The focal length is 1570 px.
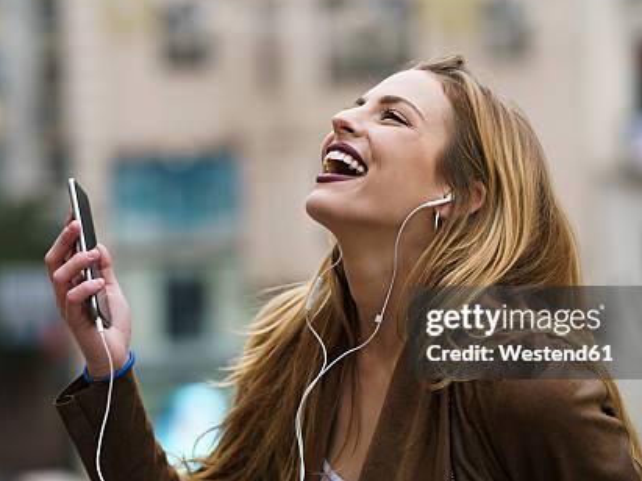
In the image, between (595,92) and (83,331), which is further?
(595,92)

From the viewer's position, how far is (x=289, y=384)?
2.54 m

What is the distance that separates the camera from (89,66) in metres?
24.6

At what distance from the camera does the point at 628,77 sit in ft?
84.0

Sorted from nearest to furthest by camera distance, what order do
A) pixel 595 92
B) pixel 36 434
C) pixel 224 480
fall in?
pixel 224 480
pixel 595 92
pixel 36 434

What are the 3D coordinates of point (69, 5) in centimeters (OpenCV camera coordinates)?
(-397, -371, 2478)

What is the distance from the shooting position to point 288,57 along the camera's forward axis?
2449 cm

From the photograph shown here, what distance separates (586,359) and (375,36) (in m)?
22.7

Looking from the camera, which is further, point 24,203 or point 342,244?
point 24,203

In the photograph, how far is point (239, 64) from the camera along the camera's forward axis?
2493 centimetres

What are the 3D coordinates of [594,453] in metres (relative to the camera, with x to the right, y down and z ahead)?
(0.35, 0.27, 2.02)

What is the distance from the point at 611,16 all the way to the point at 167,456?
23.7 m

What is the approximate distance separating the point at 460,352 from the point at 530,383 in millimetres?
142

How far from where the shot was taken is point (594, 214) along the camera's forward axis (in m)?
25.7

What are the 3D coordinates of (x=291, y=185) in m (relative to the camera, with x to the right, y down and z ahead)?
(-0.47, -0.88, 24.88)

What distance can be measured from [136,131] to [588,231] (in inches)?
293

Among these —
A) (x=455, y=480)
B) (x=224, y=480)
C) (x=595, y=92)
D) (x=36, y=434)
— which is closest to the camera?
(x=455, y=480)

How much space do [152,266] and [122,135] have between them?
230 centimetres

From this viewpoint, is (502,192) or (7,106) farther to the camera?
(7,106)

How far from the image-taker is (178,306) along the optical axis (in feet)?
86.0

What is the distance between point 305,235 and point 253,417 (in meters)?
22.0

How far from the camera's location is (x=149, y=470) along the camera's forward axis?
93.6 inches

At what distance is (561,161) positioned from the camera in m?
25.3
